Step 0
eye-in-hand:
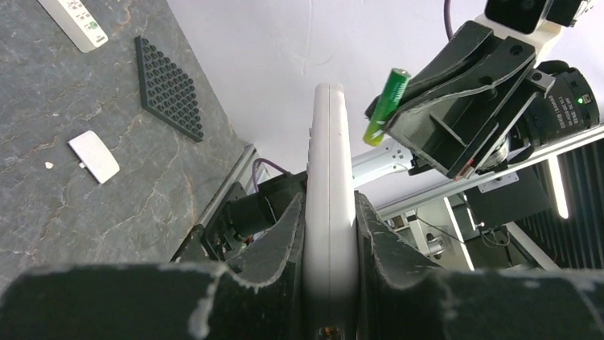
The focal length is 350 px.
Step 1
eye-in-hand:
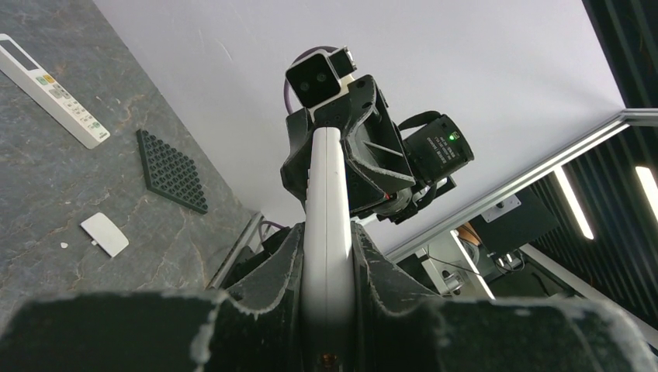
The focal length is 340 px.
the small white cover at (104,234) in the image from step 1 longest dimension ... 0.05 meters
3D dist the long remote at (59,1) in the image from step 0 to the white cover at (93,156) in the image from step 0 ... 0.17 meters
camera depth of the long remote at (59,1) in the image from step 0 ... 0.35 meters
